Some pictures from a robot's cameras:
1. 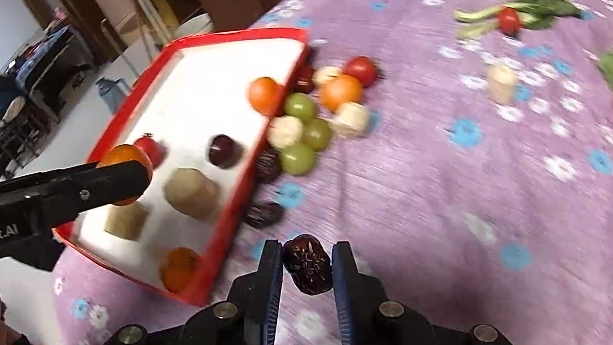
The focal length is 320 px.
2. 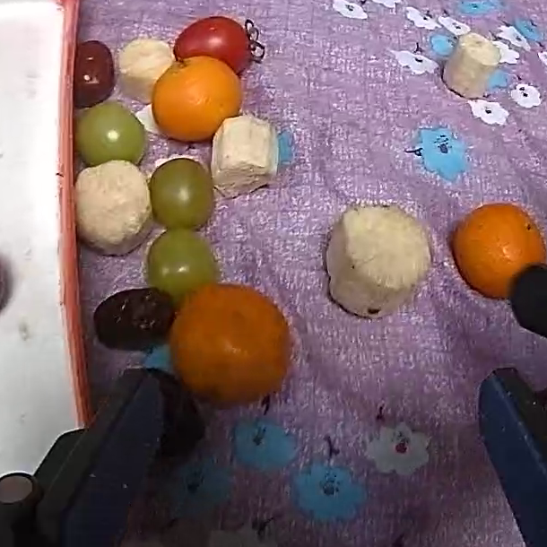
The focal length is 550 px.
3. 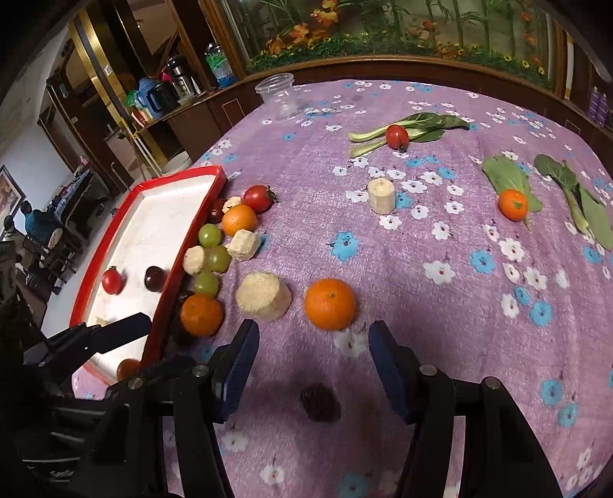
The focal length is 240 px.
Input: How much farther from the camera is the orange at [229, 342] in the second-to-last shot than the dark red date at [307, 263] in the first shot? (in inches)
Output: 1.1 inches
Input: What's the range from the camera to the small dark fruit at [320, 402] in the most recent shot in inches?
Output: 5.4 inches
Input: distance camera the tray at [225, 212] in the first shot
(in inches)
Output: 8.4 inches
